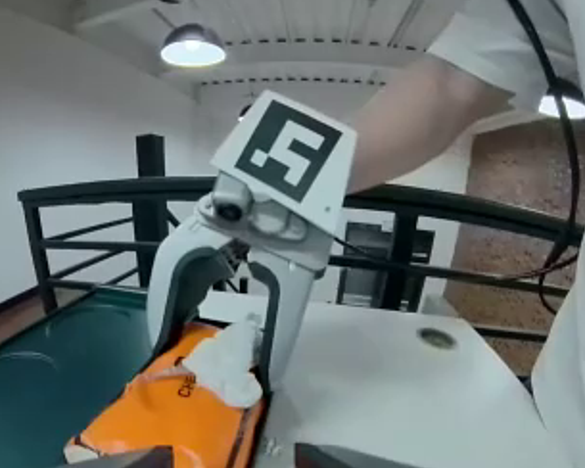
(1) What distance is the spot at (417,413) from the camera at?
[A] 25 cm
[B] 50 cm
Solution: A
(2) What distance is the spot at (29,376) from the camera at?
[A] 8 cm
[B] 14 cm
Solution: B
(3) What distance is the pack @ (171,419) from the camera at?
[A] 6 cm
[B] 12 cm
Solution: B
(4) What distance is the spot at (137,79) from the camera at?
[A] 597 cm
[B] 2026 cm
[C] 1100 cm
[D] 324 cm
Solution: D
